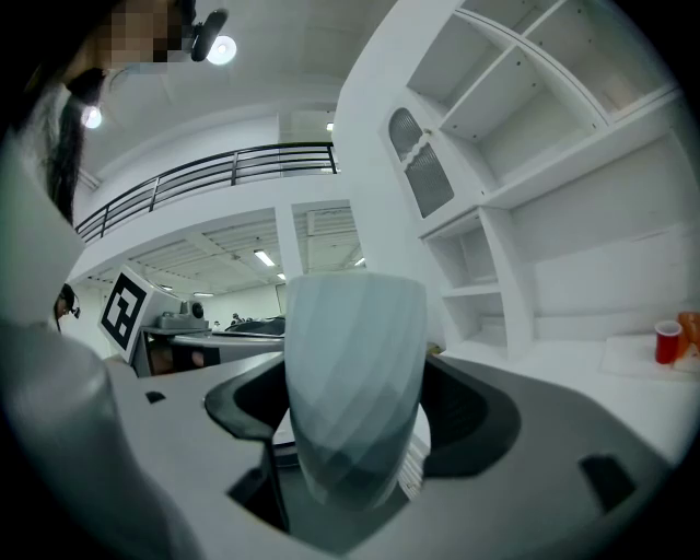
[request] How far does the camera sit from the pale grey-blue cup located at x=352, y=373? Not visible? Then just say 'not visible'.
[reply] around 0.2 ft
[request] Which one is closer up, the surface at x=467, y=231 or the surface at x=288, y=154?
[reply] the surface at x=467, y=231
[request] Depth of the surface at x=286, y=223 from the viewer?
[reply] around 6.2 ft
